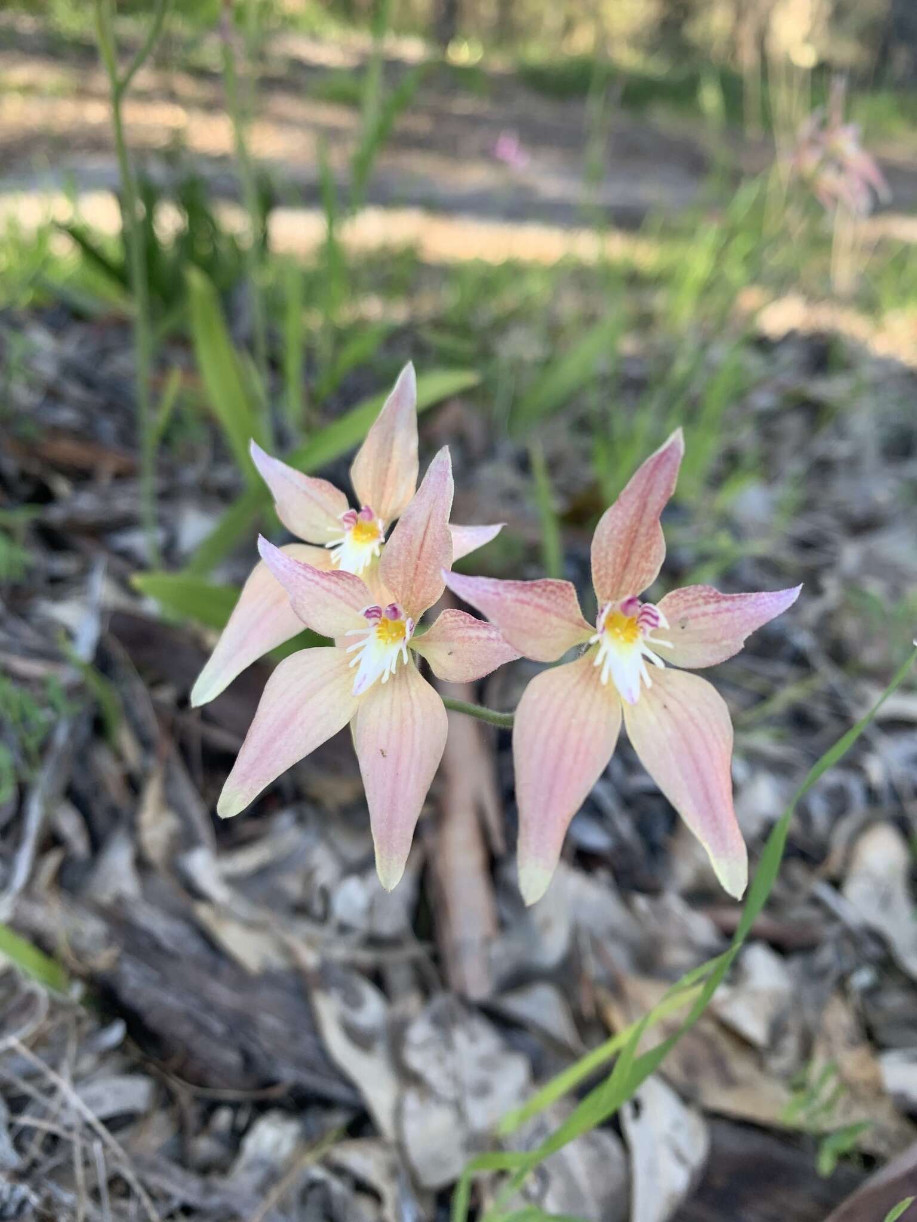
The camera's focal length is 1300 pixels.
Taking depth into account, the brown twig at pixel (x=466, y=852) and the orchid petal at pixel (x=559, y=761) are 6 centimeters apart.
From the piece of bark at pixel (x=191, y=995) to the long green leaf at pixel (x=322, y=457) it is 8 centimeters.
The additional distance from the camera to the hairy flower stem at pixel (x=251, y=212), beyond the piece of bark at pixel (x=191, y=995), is 4 centimeters.
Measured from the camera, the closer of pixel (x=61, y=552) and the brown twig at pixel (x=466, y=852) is the brown twig at pixel (x=466, y=852).
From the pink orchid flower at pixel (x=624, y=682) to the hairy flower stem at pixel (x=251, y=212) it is 11 centimeters.
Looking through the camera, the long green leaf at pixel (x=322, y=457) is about 19 centimeters away.
